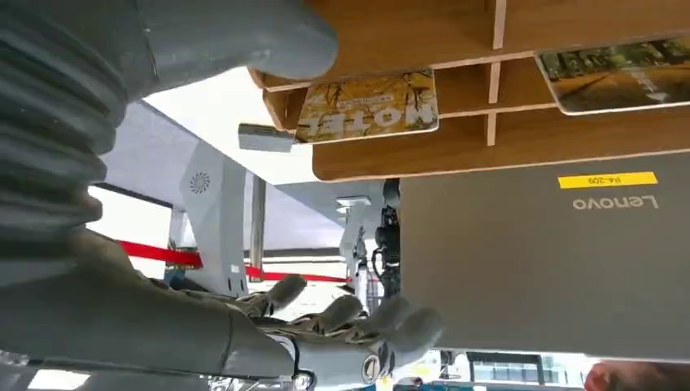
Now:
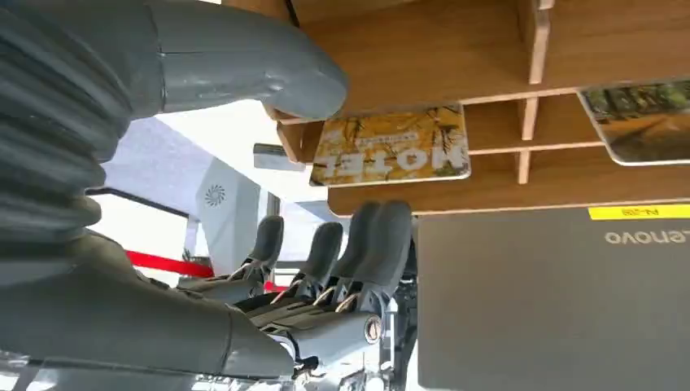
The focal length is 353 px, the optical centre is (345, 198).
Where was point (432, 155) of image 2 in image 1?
[405, 113]
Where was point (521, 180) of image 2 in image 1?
[490, 142]
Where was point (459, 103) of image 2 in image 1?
[430, 68]
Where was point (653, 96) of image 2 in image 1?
[599, 58]
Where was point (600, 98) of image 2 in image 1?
[553, 60]
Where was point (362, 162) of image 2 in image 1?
[342, 121]
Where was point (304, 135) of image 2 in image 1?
[288, 106]
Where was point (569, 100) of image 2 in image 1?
[531, 66]
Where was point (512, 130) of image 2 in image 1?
[479, 95]
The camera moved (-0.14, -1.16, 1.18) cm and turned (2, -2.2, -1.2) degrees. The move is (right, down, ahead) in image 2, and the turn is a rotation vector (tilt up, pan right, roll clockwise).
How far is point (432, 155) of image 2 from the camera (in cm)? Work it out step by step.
Match in image 1: (405, 113)
Lens distortion: small
With the camera's turn undone = (405, 113) rotated by (-2, 2.2, 1.2) degrees = (420, 127)
Parallax in y = 127 − 155 = -28 px
Pixels from centre = 127 − 198 = -71 px
Depth = (focal length × move down − pixels from centre × move ahead) ÷ parallax = (353 × (-1.16) − (-71) × 1.18) ÷ (-28) = (-409.48 − (-83.78)) ÷ (-28) = -325.7 ÷ (-28) = 11.6 cm
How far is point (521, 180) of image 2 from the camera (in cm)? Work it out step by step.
Match in image 1: (490, 142)
Lens distortion: small
With the camera's turn undone = (490, 142) rotated by (-2, 2.2, 1.2) degrees = (506, 157)
Parallax in y = 157 − 180 = -23 px
Pixels from centre = 157 − 198 = -41 px
Depth = (focal length × move down − pixels from centre × move ahead) ÷ parallax = (353 × (-1.16) − (-41) × 1.18) ÷ (-23) = (-409.48 − (-48.38)) ÷ (-23) = -361.1 ÷ (-23) = 15.7 cm
